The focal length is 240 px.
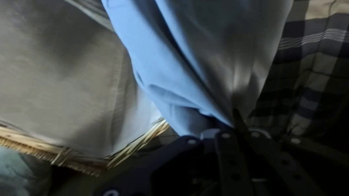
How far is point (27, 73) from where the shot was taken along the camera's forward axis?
18.50 inches

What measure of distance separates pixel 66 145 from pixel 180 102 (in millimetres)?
379

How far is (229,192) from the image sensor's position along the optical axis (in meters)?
0.08

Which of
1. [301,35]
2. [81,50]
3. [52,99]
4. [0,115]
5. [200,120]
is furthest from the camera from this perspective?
[301,35]

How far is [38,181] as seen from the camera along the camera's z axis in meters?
1.19

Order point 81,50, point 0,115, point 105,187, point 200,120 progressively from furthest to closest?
point 81,50 > point 0,115 > point 200,120 > point 105,187

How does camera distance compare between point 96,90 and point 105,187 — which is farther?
point 96,90

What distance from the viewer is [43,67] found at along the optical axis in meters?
0.50

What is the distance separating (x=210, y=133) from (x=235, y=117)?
0.02m

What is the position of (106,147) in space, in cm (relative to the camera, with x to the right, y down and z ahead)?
(-13.9, 10.2, 50.1)

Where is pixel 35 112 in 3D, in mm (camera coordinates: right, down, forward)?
(-254, 27, 449)

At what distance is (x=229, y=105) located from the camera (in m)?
0.15

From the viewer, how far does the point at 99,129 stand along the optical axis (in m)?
0.51

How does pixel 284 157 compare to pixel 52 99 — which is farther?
pixel 52 99

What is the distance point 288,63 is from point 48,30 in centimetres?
83.1

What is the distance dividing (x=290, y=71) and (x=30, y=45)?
89.4cm

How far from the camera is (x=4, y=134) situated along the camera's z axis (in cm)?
40.7

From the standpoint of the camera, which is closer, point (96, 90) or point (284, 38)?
point (96, 90)

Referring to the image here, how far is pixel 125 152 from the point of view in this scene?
19.67 inches

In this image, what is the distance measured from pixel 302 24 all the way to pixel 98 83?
69.5cm

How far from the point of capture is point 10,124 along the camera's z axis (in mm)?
412

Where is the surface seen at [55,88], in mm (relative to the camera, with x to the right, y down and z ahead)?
(-241, -20, 497)

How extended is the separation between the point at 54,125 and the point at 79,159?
8.2 centimetres
